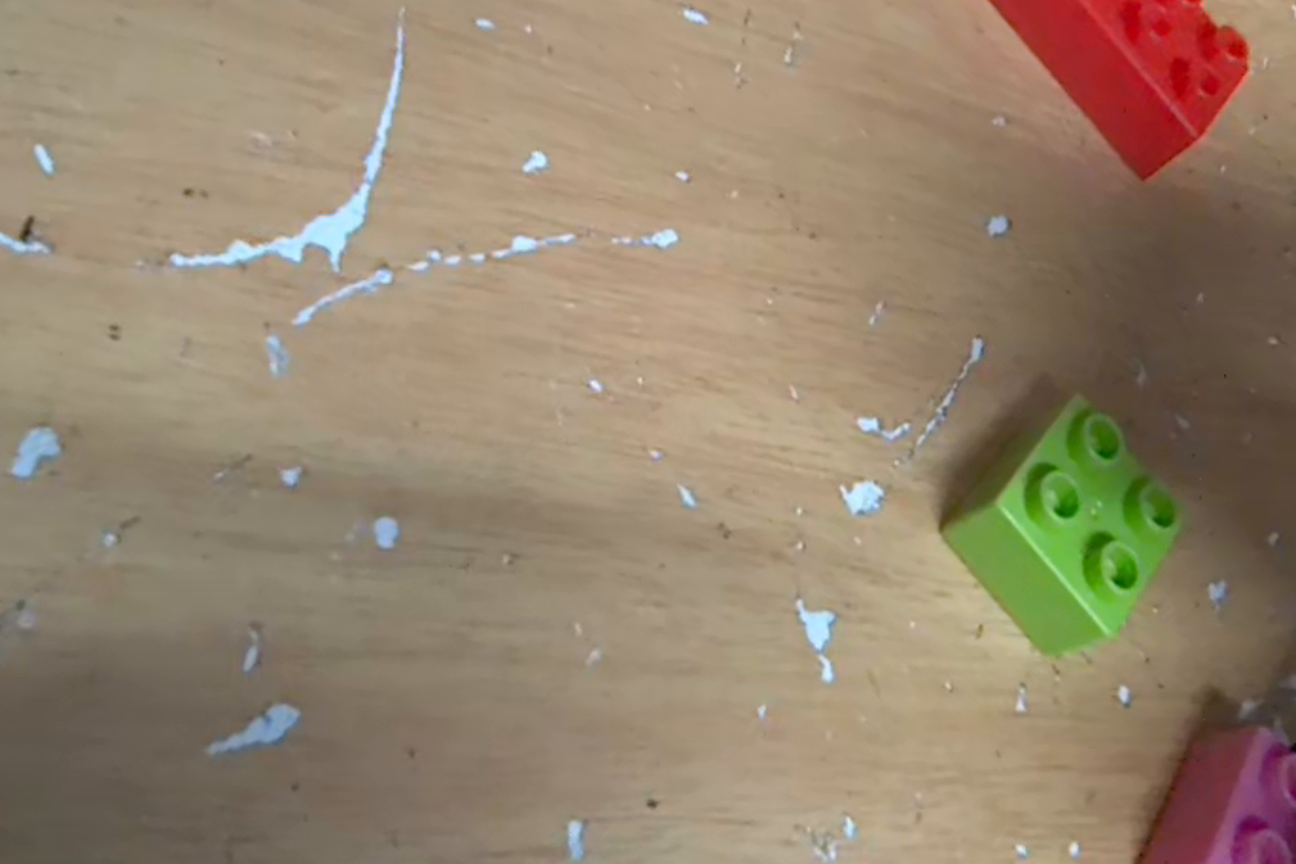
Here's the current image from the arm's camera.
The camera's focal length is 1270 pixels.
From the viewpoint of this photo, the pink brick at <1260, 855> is 9 inches away.
